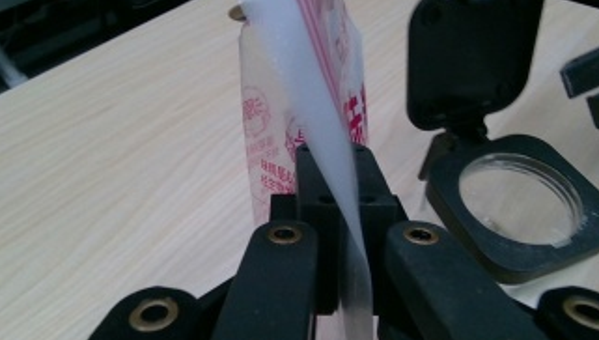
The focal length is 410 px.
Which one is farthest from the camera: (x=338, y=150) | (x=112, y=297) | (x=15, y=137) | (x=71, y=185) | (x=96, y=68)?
(x=96, y=68)

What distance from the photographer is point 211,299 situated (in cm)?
6.8

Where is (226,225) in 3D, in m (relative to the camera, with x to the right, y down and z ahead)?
(-0.053, 0.041, 0.299)

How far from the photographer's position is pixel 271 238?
0.246ft

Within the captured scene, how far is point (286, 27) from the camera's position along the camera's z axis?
0.075 metres

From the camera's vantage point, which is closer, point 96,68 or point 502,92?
point 502,92

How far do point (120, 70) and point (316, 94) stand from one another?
1.392 feet

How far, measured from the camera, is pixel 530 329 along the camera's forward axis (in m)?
0.052

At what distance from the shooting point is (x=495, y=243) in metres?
0.185

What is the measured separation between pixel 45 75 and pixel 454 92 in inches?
16.88

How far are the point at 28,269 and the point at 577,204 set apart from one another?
34.4cm

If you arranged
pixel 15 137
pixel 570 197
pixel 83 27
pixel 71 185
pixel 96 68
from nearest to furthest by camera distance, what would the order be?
pixel 570 197 → pixel 71 185 → pixel 15 137 → pixel 96 68 → pixel 83 27

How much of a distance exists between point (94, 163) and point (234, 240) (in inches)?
6.04

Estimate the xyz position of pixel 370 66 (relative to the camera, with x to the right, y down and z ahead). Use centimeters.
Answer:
(7.3, -10.6, 41.6)

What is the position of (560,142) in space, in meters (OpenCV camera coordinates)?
(0.217, -0.022, 0.332)

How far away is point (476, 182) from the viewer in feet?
0.741

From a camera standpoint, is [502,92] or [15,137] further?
[15,137]

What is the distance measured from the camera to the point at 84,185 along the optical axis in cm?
33.3

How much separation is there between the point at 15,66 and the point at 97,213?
152.7 cm

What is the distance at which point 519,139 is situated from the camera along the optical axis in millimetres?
226

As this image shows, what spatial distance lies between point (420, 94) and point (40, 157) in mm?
329

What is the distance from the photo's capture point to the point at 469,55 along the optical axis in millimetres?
206

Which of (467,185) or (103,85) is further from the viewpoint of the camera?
(103,85)
